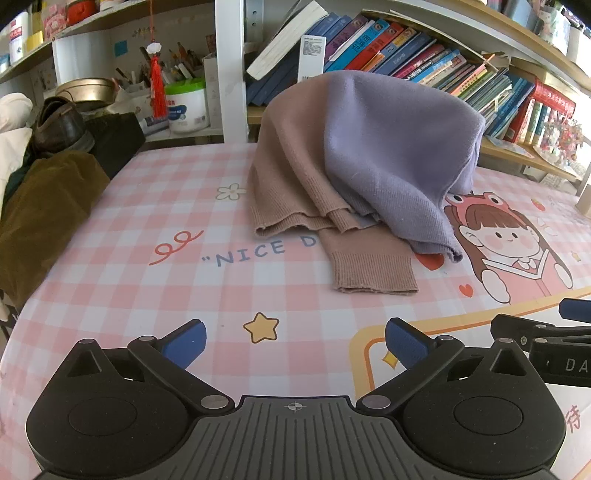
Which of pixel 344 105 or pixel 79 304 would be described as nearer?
pixel 79 304

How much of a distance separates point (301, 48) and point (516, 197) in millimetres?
435

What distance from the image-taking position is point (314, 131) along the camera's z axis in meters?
0.269

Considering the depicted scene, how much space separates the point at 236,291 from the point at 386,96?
247 mm

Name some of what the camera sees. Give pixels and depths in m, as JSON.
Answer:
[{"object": "pink checked tablecloth", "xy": [148, 207], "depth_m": 0.290}, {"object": "tan sweater", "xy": [296, 166], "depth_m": 0.264}, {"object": "tan cuff", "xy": [375, 271], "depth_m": 0.226}, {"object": "purple sweater", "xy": [399, 148], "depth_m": 0.274}]

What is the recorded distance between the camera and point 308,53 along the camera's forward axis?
0.340 meters

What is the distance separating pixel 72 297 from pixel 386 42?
57.7 cm

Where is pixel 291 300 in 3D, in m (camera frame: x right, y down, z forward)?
(-0.003, 0.035, 0.208)

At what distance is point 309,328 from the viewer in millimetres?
191

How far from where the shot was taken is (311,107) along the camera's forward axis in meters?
0.264

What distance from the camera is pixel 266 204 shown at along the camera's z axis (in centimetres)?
26.2

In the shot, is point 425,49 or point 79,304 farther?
point 425,49

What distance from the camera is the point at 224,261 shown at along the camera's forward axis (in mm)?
234

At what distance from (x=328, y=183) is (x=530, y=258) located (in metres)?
0.271

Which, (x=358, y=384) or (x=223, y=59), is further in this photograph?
(x=223, y=59)

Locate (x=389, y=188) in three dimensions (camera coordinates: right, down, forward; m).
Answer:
(0.088, -0.062, 0.246)

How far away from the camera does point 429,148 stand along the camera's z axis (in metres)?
0.263

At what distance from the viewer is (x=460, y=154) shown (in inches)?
9.31
